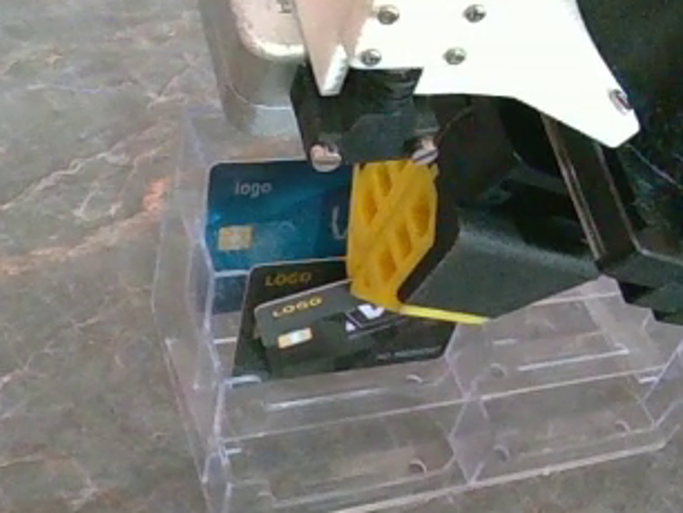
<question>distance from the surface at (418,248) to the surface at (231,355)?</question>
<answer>9.5 centimetres</answer>
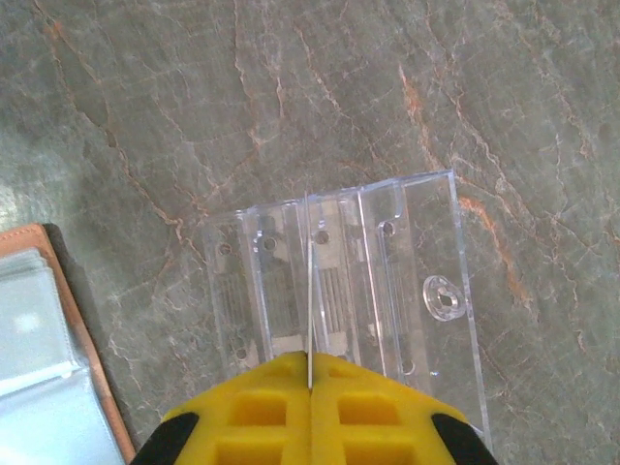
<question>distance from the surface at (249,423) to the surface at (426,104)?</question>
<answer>22.4 centimetres</answer>
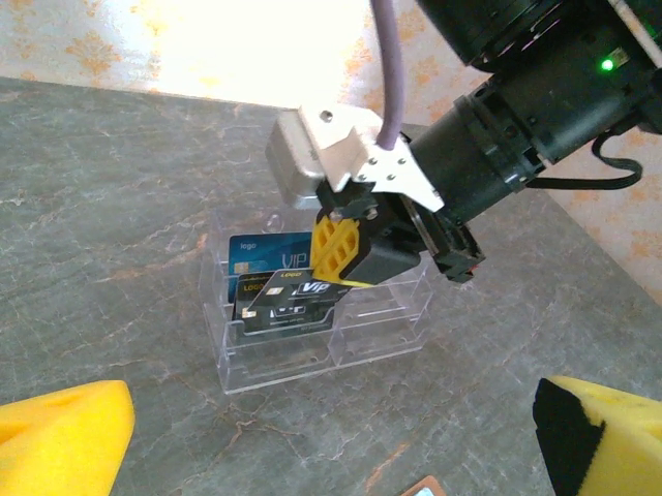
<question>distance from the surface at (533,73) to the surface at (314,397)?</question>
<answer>26.9 centimetres</answer>
